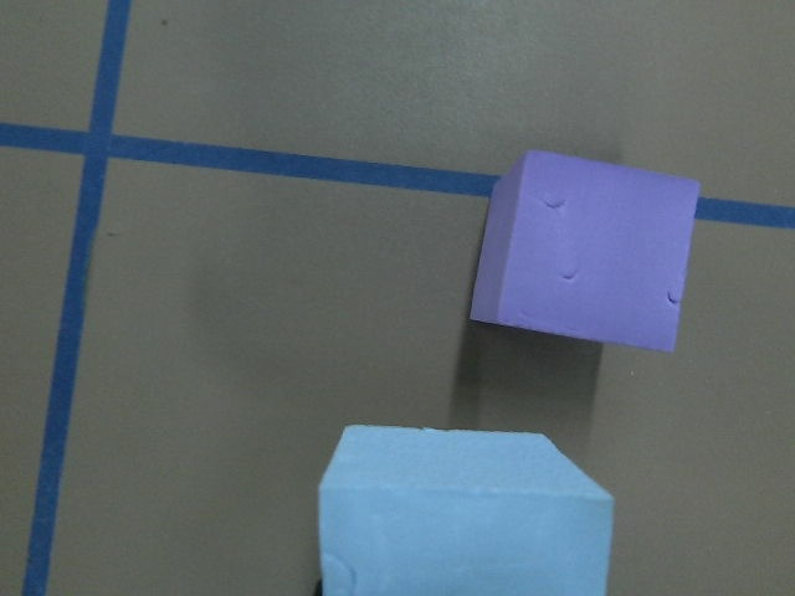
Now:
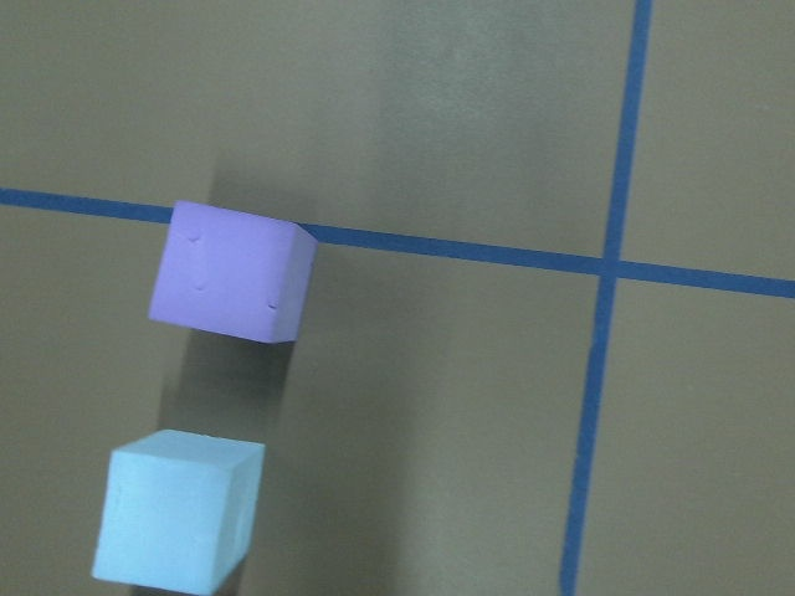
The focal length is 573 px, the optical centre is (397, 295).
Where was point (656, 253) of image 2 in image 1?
out of view
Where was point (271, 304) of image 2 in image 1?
[671, 297]
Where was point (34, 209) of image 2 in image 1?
[236, 174]
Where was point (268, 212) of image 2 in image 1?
hidden
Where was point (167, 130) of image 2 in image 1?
[415, 64]
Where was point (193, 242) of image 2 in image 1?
[555, 210]
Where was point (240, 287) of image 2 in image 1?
[627, 273]
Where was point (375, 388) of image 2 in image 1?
[712, 400]
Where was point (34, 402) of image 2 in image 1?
[253, 439]
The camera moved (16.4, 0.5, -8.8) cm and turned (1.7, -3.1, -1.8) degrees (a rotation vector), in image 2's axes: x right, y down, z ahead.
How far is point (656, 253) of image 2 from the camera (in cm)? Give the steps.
In image 1: out of view, so can't triangulate
Depth ~ 33.1 cm
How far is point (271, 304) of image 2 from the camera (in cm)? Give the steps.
In image 1: (671, 297)
Lens distortion: small
Corrected for the turn = (671, 297) rotated by (-1.7, 3.1, 1.8) degrees = (710, 324)
Shift in x = 710 - 271 = 439 px
Pixels from centre = 710 - 397 = 313 px
Depth = (focal length * move right - pixels from centre * move ahead) / shift = (573 * 16.4 - 313 * (-8.8)) / 439 = (9397.2 - (-2754.4)) / 439 = 12151.6 / 439 = 27.7 cm
